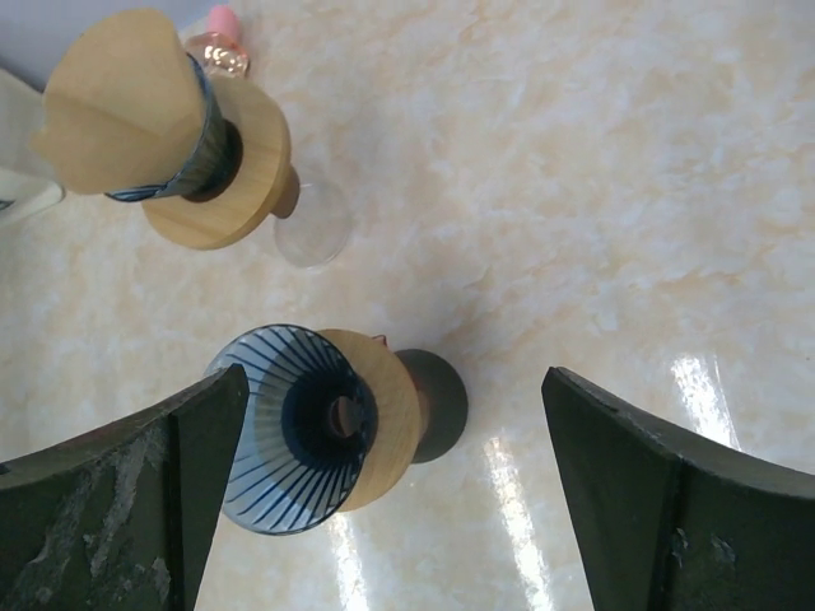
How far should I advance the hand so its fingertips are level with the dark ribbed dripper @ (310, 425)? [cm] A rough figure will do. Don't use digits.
Five centimetres.

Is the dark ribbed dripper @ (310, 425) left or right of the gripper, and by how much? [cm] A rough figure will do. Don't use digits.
Left five centimetres.

